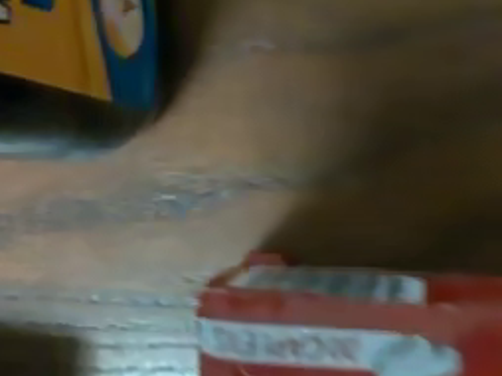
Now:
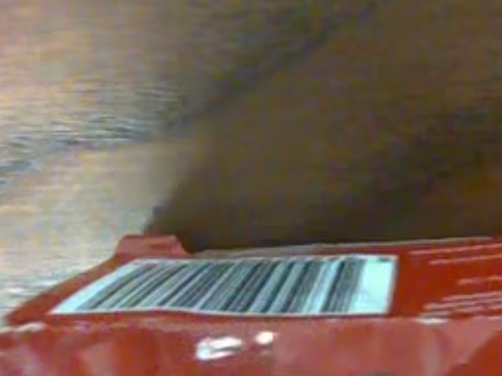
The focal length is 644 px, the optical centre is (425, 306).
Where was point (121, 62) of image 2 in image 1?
[292, 140]
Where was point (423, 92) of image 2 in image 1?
[480, 182]
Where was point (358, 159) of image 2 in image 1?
[432, 218]
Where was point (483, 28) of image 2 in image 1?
out of view
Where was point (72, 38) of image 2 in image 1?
[264, 122]
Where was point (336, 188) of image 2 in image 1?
[415, 235]
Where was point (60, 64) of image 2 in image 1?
[253, 136]
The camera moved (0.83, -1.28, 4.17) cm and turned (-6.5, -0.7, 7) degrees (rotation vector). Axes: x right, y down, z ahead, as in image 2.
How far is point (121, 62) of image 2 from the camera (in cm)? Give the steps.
Same point in image 1: (292, 140)
Lens distortion: small
Without the rotation = (292, 140) rotated by (6.5, 0.7, -7) degrees = (271, 78)
Shift in x = 271 - 121 = 150 px
Pixels from centre = 271 - 425 = -154 px
Depth = (focal length · move right - pixels from centre · move ahead) / shift = (644 · 0.83 - (-154) · 4.17) / 150 = (534.52 - (-642.18)) / 150 = 1176.7 / 150 = 7.8 cm
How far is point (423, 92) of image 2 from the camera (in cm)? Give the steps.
Same point in image 1: (480, 182)
Lens distortion: small
Without the rotation = (480, 182) rotated by (6.5, 0.7, -7) degrees = (469, 98)
Shift in x = 469 - 423 = 46 px
Pixels from centre = 469 - 425 = 44 px
Depth = (focal length · move right - pixels from centre · move ahead) / shift = (644 · 0.83 - 44 · 4.17) / 46 = (534.52 - 183.48) / 46 = 351.04 / 46 = 7.6 cm
